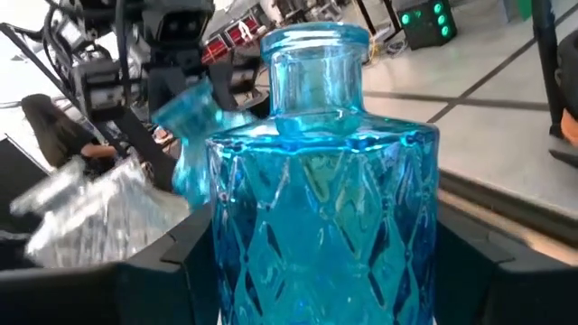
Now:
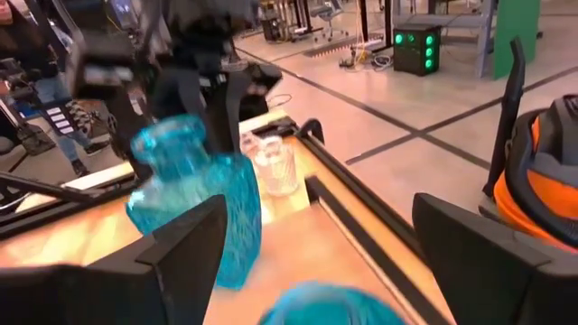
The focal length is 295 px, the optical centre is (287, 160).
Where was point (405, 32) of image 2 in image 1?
[409, 10]
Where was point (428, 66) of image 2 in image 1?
[445, 33]
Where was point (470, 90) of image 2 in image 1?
[499, 40]
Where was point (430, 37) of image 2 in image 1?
[437, 5]
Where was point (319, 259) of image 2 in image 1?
hidden
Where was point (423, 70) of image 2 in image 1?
[441, 40]
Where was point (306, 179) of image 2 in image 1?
hidden
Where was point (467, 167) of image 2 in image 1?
[523, 116]
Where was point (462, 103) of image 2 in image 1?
[495, 55]
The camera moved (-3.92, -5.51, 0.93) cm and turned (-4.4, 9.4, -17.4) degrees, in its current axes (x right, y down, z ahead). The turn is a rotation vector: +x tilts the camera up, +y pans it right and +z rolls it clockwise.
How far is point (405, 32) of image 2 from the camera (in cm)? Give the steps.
Same point in image 1: (409, 10)
Lens distortion: small
With the camera's turn undone = (409, 10) rotated by (4.4, -9.4, 17.4) degrees = (400, 27)
Parallax in x = 400 - 405 = -5 px, too small to triangulate
Depth ≈ 312.0 cm
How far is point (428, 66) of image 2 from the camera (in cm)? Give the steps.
Same point in image 1: (445, 33)
Lens distortion: small
With the camera's turn undone = (445, 33) rotated by (4.4, -9.4, 17.4) degrees = (423, 61)
Parallax in x = 423 - 428 = -5 px, too small to triangulate
Depth ≈ 313.6 cm
